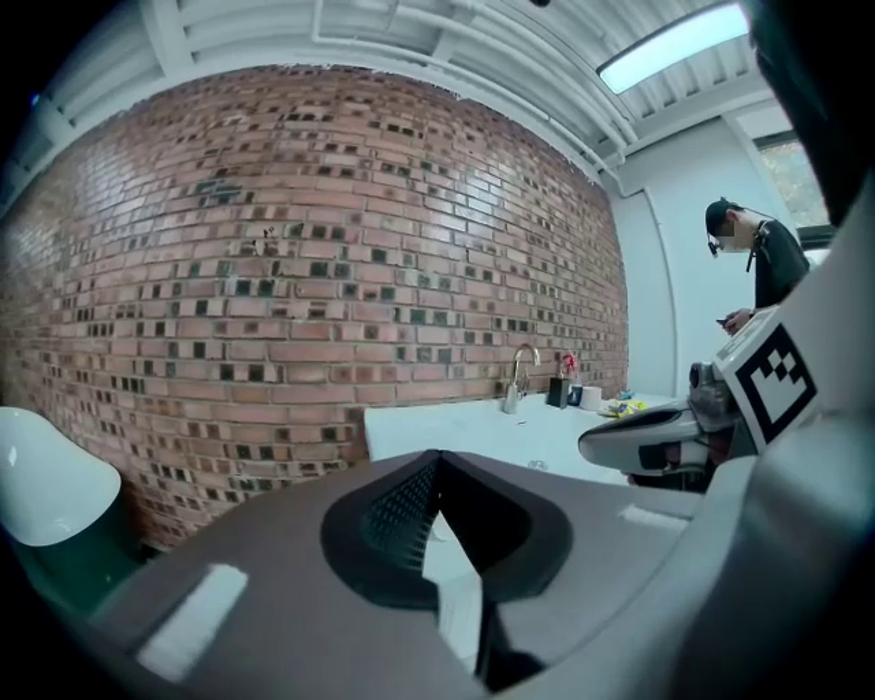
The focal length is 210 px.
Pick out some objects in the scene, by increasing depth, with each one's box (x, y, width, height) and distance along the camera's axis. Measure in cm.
white sink: [365, 394, 261, 90]; 59.8 cm
metal faucet: [502, 343, 39, 71]; 71.6 cm
white cup: [581, 387, 21, 25]; 74.8 cm
black container: [547, 377, 23, 32]; 78.2 cm

